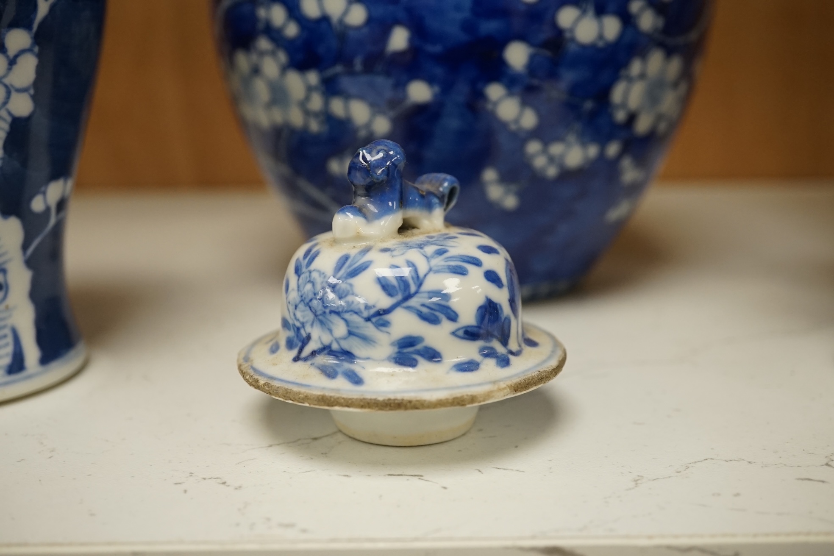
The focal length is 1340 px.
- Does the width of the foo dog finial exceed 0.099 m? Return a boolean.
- false
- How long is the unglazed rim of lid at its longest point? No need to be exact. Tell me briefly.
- About 0.10 m.
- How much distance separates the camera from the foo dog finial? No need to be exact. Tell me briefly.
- About 0.44 m.
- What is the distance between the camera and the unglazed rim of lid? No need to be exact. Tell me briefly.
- 0.40 m, roughly.
